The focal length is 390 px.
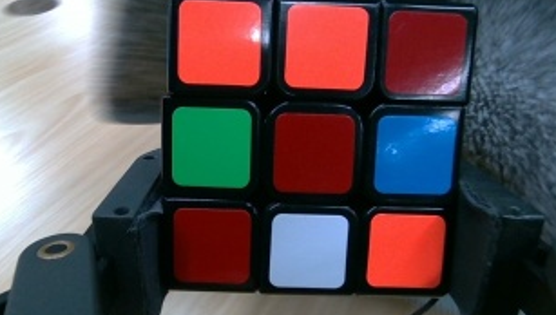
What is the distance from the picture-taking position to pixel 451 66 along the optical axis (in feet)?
0.263

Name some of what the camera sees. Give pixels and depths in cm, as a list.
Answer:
- colour puzzle cube (319, 142): 8.1 cm

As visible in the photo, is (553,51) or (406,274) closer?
(406,274)

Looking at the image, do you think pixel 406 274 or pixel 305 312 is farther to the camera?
pixel 305 312

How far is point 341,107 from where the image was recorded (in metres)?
0.080

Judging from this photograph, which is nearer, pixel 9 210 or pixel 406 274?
pixel 406 274

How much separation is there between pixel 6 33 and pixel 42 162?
18.7 centimetres

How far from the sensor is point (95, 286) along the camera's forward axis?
0.195 ft

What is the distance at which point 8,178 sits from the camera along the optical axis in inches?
7.89

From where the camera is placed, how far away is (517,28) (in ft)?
0.422

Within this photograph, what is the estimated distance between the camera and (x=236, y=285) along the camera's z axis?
0.084 m

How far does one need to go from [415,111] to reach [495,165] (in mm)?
65

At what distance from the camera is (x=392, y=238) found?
83mm

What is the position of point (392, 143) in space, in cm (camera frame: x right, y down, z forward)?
(2.3, -0.3, 8.2)

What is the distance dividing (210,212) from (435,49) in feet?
0.182

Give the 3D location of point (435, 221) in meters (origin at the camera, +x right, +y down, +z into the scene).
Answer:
(0.033, 0.013, 0.084)

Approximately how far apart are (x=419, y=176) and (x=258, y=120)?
0.116 ft

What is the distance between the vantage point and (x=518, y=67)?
13.0 centimetres
